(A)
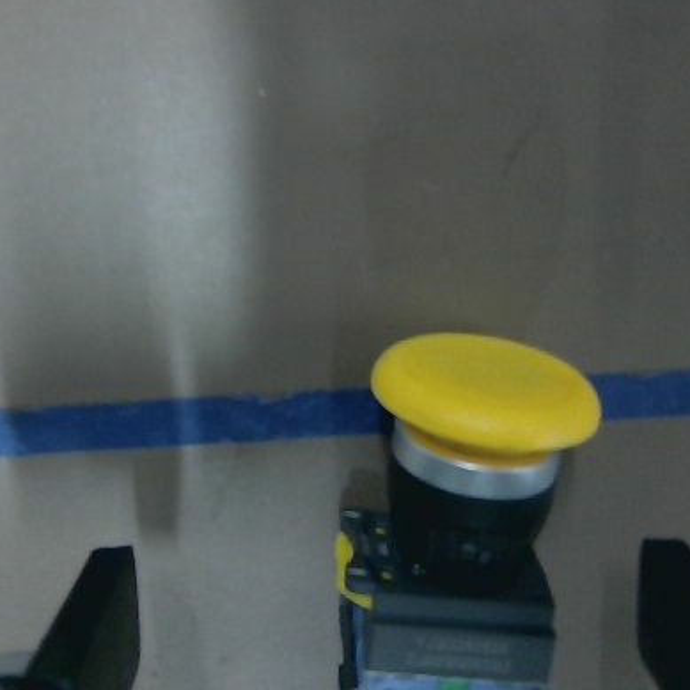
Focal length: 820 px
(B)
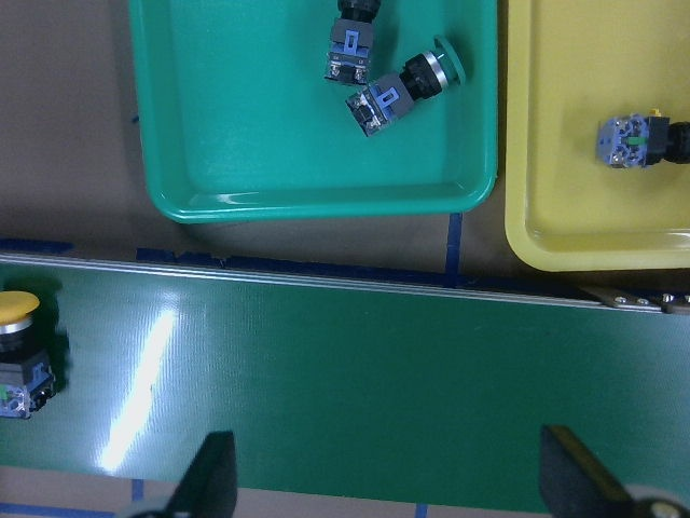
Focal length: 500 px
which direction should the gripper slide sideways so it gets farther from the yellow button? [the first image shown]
Left

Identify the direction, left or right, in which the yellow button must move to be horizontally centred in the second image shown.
Right

